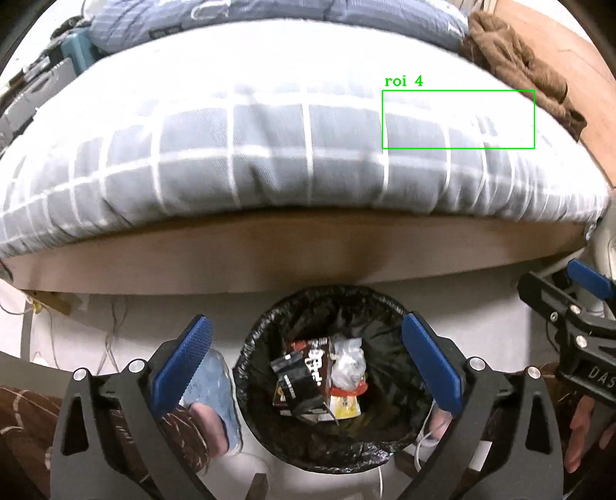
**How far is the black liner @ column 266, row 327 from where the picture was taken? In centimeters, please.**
approx. 30.6cm

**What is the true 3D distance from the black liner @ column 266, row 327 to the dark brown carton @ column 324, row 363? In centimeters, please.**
approx. 15.6cm

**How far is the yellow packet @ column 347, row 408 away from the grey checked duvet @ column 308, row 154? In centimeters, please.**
approx. 47.5cm

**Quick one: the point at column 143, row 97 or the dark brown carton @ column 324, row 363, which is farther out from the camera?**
the dark brown carton @ column 324, row 363

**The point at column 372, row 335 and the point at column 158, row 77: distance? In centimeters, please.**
approx. 48.1cm

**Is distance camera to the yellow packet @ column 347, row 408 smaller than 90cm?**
yes

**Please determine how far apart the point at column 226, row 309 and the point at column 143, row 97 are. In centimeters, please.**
approx. 51.3cm

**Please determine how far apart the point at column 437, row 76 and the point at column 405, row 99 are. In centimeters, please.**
approx. 9.6cm

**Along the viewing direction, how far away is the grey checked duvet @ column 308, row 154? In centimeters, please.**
approx. 12.7cm

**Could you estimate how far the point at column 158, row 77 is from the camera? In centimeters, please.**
approx. 13.2cm

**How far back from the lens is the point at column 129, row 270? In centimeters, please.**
approx. 23.9cm

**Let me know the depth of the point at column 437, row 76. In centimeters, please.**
approx. 15.7cm

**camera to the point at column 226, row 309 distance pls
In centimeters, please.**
approx. 55.5cm

